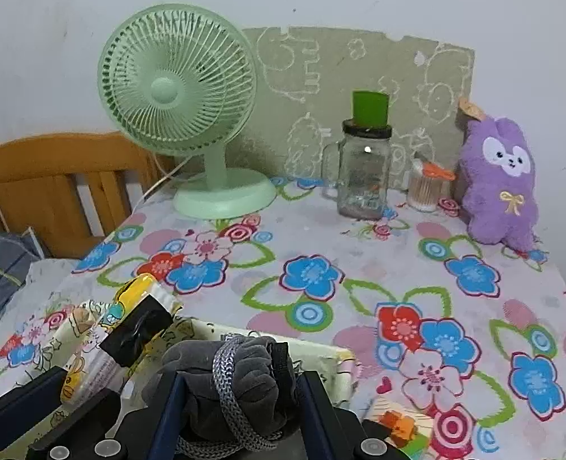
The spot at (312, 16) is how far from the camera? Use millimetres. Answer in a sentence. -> Looking through the camera, the spot at (312, 16) is about 507mm away.
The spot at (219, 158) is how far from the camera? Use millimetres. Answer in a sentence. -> Looking through the camera, the spot at (219, 158) is about 548mm away.
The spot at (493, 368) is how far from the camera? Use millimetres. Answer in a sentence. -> Looking through the camera, the spot at (493, 368) is about 280mm away.
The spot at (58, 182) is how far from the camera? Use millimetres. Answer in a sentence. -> Looking through the camera, the spot at (58, 182) is about 745mm away.
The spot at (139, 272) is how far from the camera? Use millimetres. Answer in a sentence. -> Looking through the camera, the spot at (139, 272) is about 412mm away.
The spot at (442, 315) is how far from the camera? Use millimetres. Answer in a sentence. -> Looking through the camera, the spot at (442, 315) is about 345mm away.
